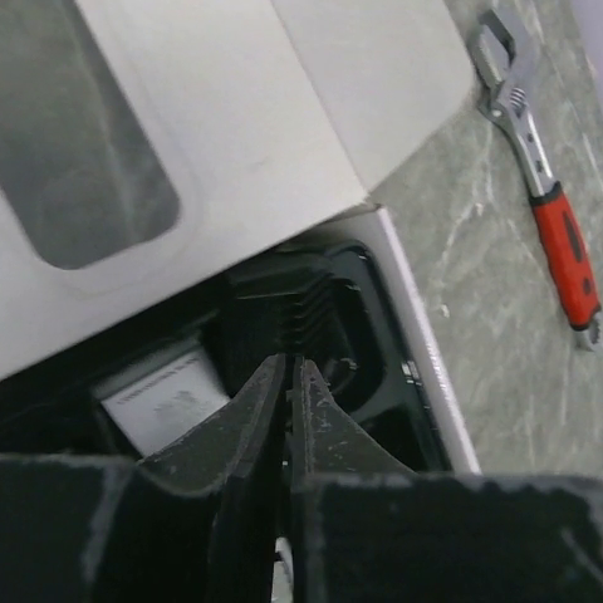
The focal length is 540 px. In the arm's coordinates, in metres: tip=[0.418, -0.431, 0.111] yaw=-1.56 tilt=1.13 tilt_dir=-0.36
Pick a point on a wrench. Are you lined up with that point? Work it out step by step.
Wrench: at (504, 53)
Going straight down, the gripper lands at: (213, 367)
Error right in the picture ≈ 0.205 m
Error up in the picture ≈ 0.200 m
Picture right, in the arm's axes = (cos(yaw), sin(yaw)) = (cos(-1.56), sin(-1.56)) = (0.011, -1.000)
Picture up, in the arm's axes = (-sin(yaw), cos(yaw)) = (1.000, 0.011)
Move = error right × picture right + error up × picture up = 0.205 × (0.011, -1.000) + 0.200 × (1.000, 0.011) = (0.202, -0.203) m
Goal = tip + move = (0.418, -0.431) + (0.202, -0.203) = (0.620, -0.634) m
Length of the move = √(0.202² + (-0.203)²) = 0.286 m
Lined up (within 0.02 m)? 0.286 ≥ 0.02, so no
